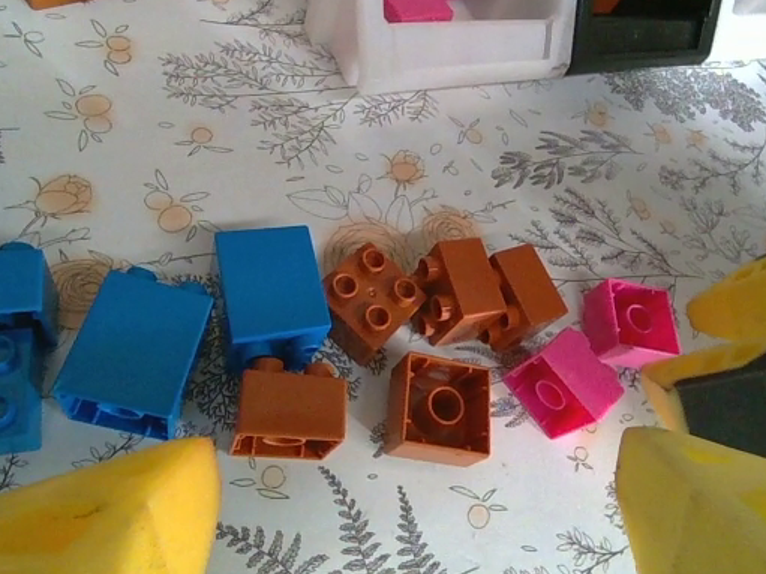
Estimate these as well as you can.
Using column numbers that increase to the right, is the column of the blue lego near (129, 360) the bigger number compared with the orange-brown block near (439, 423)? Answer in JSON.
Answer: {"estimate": "no"}
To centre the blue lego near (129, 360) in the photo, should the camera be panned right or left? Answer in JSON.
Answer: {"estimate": "left"}
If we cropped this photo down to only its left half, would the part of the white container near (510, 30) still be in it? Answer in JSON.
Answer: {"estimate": "no"}
